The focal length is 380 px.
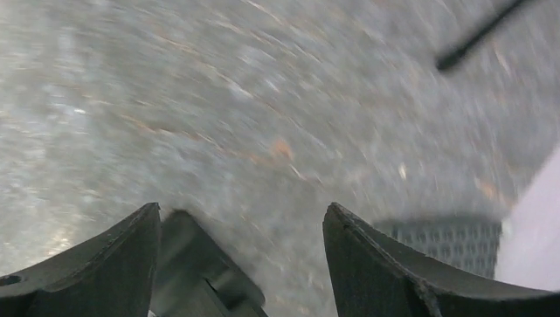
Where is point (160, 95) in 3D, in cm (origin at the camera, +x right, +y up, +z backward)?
(-8.6, 4.5, -26.4)

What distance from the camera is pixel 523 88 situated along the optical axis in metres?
0.41

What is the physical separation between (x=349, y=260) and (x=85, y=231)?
8.54 inches

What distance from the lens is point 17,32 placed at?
0.22 m

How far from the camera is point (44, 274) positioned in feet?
0.24

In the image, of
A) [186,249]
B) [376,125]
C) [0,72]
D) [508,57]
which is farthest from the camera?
[508,57]

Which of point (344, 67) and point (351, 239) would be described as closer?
point (351, 239)

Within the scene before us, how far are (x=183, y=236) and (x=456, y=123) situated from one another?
0.28 meters

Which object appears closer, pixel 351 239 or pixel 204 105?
pixel 351 239

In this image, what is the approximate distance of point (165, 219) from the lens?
0.28 meters

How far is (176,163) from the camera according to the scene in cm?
27.6

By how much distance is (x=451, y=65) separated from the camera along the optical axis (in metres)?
0.35

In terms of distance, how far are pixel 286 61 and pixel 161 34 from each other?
97mm

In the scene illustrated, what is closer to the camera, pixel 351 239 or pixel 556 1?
pixel 351 239

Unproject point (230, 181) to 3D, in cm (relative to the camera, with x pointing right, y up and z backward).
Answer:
(-4.0, -1.8, -29.5)

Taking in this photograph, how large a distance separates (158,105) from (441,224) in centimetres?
28.5

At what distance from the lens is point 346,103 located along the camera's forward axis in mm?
326

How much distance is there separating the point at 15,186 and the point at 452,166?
37.4 centimetres

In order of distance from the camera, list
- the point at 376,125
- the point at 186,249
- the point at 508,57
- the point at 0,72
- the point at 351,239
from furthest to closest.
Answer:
the point at 508,57 → the point at 376,125 → the point at 186,249 → the point at 0,72 → the point at 351,239

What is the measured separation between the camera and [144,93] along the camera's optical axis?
0.853 ft

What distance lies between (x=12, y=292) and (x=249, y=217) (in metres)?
0.25

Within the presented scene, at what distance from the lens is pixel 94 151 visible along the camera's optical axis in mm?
252

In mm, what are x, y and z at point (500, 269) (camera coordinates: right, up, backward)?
(244, -124, -440)
